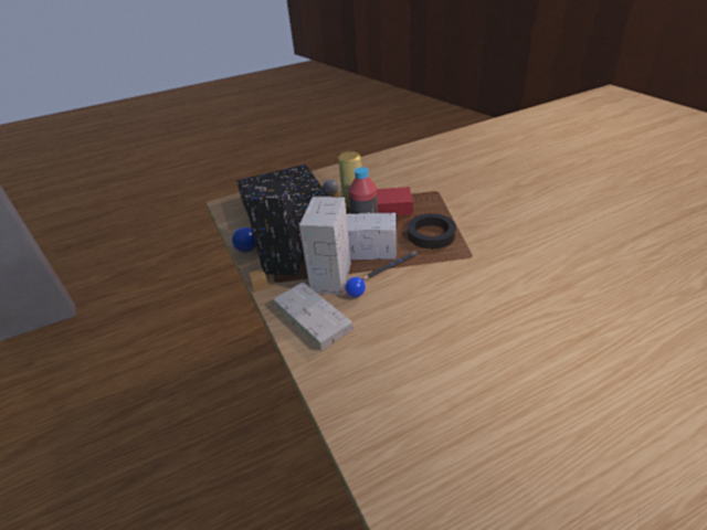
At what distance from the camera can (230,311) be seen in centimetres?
206.1

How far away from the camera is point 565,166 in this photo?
123.7 cm

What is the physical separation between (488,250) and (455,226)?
0.09m

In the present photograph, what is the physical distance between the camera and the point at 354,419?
679 mm

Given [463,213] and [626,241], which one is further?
[463,213]

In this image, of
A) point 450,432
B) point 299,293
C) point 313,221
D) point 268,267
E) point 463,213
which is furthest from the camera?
point 463,213

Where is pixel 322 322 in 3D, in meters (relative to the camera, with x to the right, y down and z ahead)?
(-0.056, 0.103, 0.810)

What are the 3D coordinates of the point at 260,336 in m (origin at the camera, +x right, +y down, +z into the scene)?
(-0.396, 0.302, 1.930)

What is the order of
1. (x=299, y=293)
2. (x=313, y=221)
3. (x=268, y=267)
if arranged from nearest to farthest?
1. (x=313, y=221)
2. (x=299, y=293)
3. (x=268, y=267)

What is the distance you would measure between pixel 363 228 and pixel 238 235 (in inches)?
11.02

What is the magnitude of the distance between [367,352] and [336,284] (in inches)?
6.37

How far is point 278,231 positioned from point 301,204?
202 millimetres

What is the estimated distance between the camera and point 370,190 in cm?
99.5

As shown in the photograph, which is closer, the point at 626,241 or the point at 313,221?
the point at 313,221

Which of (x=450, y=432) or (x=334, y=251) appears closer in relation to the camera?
(x=450, y=432)

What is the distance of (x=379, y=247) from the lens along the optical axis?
3.133ft

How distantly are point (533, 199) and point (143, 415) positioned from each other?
1506mm

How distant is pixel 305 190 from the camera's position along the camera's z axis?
1122mm

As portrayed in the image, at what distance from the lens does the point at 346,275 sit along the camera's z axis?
927 mm

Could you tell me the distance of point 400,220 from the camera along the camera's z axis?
42.79 inches

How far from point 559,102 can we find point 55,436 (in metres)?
2.14

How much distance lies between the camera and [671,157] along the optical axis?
4.047 ft

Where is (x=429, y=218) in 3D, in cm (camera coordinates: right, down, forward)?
(17.4, -10.8, 104.7)
